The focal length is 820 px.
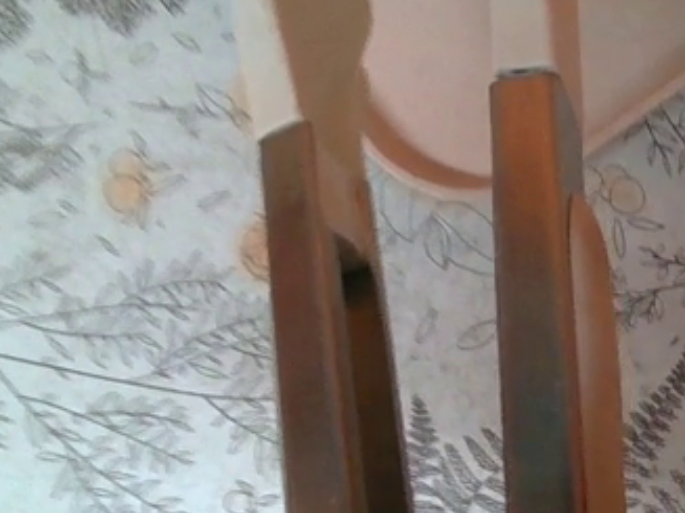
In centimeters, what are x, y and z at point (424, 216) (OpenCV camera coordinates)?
(2.1, -1.0, 20.6)

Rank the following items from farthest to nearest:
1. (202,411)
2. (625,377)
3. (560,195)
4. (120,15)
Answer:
(120,15), (202,411), (625,377), (560,195)

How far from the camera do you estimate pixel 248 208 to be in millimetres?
216

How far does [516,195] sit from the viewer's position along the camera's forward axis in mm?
89

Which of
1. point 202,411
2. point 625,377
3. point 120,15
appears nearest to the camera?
point 625,377

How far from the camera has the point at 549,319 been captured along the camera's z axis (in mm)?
84

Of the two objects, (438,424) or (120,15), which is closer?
(438,424)

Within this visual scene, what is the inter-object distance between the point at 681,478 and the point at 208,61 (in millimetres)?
160

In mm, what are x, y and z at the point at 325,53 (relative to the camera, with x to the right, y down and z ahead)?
(-2, -25, 103)

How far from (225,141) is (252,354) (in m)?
0.056

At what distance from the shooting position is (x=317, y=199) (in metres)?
0.096

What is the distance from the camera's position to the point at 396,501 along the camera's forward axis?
9.1 cm

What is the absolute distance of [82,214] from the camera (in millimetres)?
225

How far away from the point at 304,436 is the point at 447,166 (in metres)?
0.127

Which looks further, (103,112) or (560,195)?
(103,112)

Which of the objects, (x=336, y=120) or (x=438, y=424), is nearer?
(x=336, y=120)

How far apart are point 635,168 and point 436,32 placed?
0.061 m

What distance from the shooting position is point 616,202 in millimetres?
196

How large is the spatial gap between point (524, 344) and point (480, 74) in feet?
0.438

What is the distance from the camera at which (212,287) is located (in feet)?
0.704

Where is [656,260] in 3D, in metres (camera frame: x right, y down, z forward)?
(0.077, 0.001, 0.192)

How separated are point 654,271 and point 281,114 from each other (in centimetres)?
12.6

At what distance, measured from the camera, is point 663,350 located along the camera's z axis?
0.620 feet
